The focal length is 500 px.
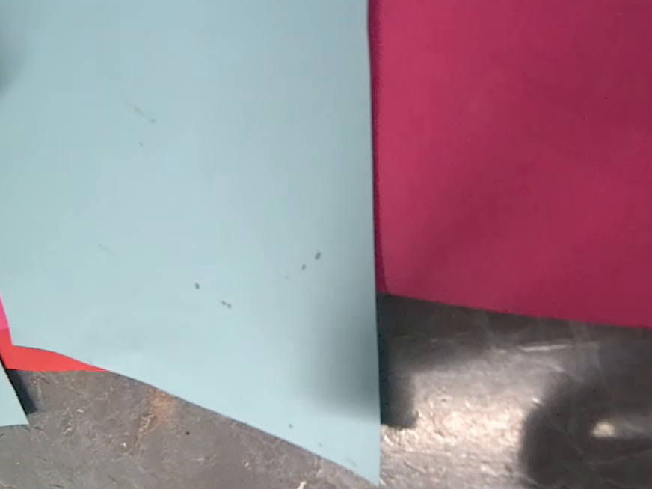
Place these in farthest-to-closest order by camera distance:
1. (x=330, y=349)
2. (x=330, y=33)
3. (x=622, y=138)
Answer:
(x=330, y=349)
(x=330, y=33)
(x=622, y=138)

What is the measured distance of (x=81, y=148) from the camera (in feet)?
0.466

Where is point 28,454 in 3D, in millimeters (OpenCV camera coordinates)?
(-138, 93, 245)

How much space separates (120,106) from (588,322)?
0.113 metres

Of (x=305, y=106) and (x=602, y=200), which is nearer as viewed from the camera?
(x=602, y=200)

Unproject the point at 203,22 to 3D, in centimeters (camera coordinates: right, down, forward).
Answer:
(-2.4, -4.1, 10.6)

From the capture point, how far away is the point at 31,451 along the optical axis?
0.792 feet

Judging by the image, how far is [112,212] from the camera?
5.69 inches

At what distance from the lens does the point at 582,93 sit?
7.2cm

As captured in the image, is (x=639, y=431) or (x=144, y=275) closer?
(x=639, y=431)

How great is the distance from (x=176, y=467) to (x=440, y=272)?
0.414 ft

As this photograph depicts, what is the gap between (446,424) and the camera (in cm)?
10.5

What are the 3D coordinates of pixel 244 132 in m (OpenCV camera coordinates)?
(-0.017, -0.022, 0.110)

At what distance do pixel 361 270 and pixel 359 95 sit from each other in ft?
0.107

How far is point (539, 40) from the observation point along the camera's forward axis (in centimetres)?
7.3

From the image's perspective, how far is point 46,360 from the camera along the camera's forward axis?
200 mm

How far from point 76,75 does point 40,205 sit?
0.049 m

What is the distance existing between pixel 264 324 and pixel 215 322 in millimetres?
17

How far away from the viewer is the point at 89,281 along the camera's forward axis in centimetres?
16.3

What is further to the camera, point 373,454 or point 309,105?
point 373,454

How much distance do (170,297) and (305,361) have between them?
1.75 inches

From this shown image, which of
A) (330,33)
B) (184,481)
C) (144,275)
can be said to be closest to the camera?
(330,33)

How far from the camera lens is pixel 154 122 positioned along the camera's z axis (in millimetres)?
124
